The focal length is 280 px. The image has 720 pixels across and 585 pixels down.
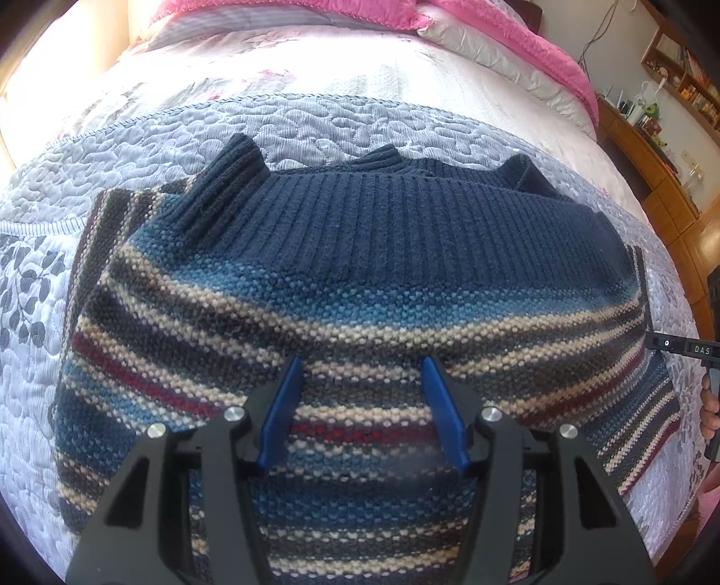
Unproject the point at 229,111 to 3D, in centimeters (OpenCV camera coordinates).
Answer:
(-13.0, -18.3, 20.4)

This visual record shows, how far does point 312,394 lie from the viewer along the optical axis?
0.11 metres

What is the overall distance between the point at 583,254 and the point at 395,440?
0.18 m

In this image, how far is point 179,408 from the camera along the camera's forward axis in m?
0.09

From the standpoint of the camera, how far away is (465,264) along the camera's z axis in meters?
0.14

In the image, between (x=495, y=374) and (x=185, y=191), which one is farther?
(x=185, y=191)

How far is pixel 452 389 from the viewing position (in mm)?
92

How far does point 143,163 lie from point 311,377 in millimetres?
249

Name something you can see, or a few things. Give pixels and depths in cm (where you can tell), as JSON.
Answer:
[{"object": "bed", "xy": [315, 81], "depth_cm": 24.2}, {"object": "wooden shelf", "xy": [683, 78]}]

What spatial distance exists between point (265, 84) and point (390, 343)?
1.001 ft

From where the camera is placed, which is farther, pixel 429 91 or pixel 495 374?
pixel 429 91

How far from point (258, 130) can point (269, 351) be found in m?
0.20

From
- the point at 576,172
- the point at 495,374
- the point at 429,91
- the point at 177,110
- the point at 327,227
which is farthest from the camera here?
the point at 576,172

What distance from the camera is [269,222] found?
0.461 feet

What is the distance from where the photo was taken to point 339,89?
243mm

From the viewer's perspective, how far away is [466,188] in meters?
0.16

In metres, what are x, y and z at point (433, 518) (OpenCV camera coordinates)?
(0.032, 0.099, 0.091)

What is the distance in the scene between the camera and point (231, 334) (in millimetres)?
109
